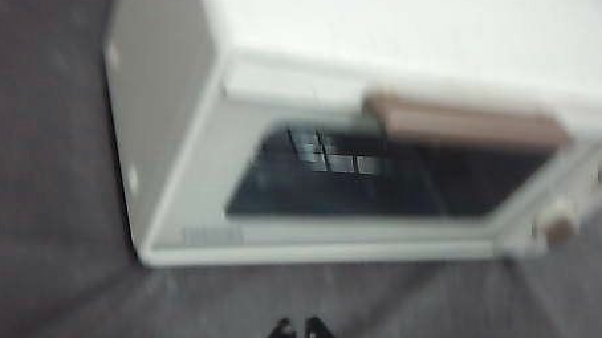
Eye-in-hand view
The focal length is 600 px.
find the forward offset of the cream-white boxy Toshiba toaster oven at 352,80 from the fingertips along the approach axis
18 cm
Check whether the end effector's approach axis comes within 2.2 cm of the cream-white boxy Toshiba toaster oven at 352,80. Write 1 for yes and 0 for no.
0
